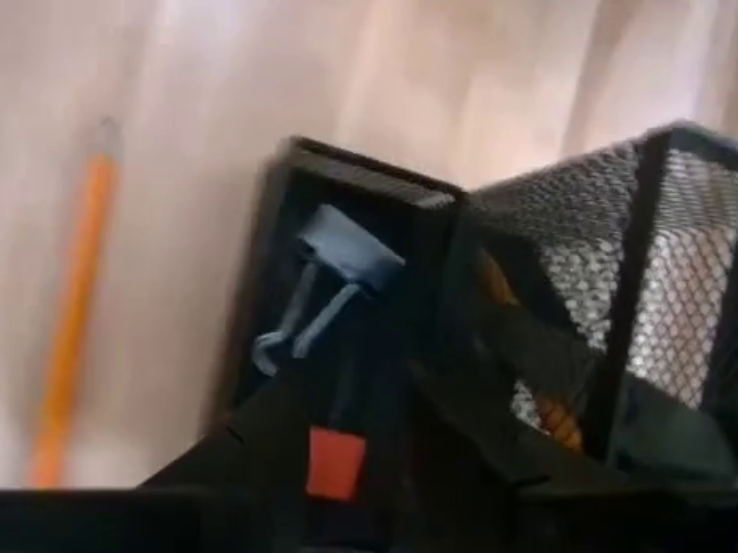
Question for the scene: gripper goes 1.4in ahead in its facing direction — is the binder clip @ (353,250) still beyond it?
Yep.
